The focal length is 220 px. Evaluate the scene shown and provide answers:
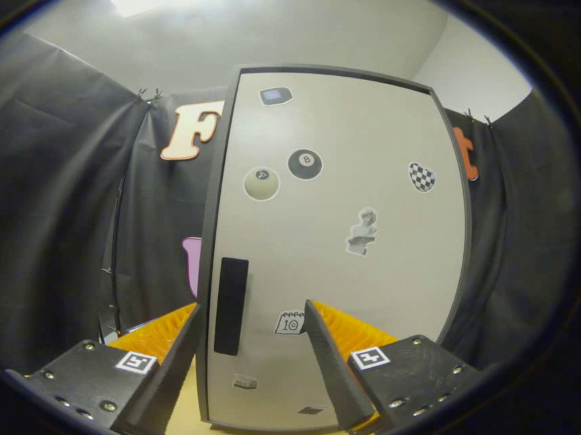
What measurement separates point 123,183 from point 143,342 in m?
1.00

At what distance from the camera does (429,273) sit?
0.865 ft

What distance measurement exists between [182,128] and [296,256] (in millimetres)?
867

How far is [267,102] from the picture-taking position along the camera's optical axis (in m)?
0.30

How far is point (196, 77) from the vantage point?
37.41 inches

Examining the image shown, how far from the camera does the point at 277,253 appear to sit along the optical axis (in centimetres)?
27.1

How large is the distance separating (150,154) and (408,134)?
38.69 inches

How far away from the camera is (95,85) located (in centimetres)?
44.2

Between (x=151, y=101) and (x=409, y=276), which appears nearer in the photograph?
(x=409, y=276)

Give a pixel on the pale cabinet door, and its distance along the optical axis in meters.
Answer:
[344, 263], 0.267 meters

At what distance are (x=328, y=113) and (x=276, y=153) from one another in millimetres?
112

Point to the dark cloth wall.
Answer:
(40,222)

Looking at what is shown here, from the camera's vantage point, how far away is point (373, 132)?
0.954ft

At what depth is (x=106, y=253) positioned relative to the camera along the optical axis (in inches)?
27.43

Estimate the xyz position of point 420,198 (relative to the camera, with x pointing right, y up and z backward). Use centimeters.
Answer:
(18.9, 3.2, -27.8)

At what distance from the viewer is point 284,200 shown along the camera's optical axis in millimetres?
281

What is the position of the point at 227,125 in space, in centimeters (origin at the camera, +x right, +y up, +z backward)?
(-9.0, 16.1, -29.7)

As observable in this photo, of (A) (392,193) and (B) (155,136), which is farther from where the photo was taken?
(B) (155,136)
